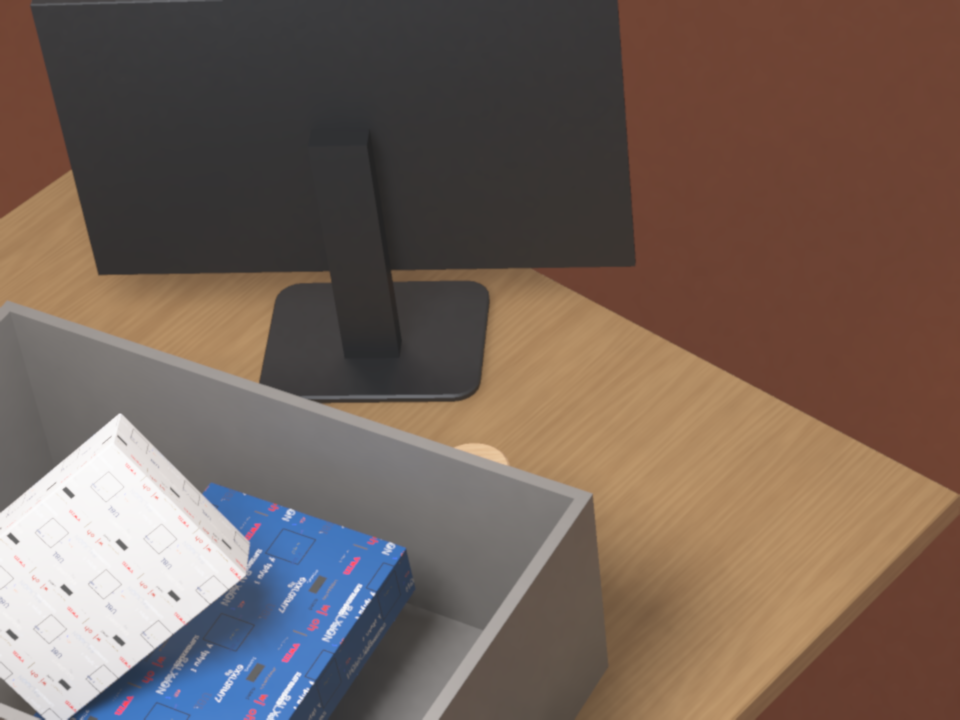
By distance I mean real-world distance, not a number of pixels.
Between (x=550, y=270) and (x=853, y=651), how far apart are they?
2.704ft

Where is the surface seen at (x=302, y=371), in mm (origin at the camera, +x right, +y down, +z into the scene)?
(-175, 11, 2649)

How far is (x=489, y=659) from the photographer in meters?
2.10

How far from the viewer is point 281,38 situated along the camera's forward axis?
2.42m

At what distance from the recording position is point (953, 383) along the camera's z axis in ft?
11.86

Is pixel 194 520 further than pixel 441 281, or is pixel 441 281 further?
pixel 441 281

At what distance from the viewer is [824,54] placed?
4162 millimetres

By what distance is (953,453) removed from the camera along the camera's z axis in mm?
3519

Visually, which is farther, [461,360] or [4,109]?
[4,109]

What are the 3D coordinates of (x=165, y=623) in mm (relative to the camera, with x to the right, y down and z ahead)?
(-254, 213, 2169)

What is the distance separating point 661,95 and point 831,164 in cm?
31.0

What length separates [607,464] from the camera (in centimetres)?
253.2

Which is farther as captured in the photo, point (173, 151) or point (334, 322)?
point (334, 322)

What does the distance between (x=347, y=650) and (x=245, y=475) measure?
247mm

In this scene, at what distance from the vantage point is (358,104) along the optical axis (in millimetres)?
2467

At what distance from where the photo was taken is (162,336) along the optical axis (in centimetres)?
272.0

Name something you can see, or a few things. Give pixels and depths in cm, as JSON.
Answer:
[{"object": "monitor", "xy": [348, 163], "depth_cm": 248.2}]

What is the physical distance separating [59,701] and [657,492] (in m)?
0.61
